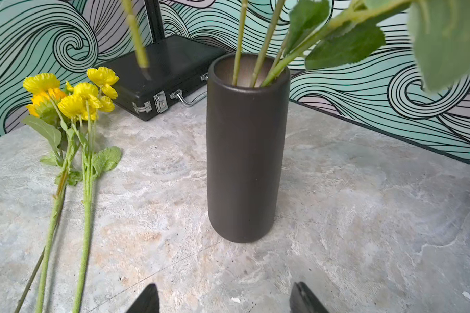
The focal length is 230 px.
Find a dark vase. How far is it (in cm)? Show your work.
Pixel: (245, 162)
Edge pixels: (206, 146), (283, 150)
Span in pixels = √((283 - 206)² + (150 - 146)²) = 77 px
Physical span ≈ 8.0 cm
Distance from the camera = focal length · physical span / span in pixels = 230 · 8.0 / 77 = 23.9 cm
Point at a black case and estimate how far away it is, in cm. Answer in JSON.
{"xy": [172, 71], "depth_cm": 55.1}
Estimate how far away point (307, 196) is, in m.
0.379
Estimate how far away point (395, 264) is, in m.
0.303
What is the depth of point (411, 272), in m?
0.296
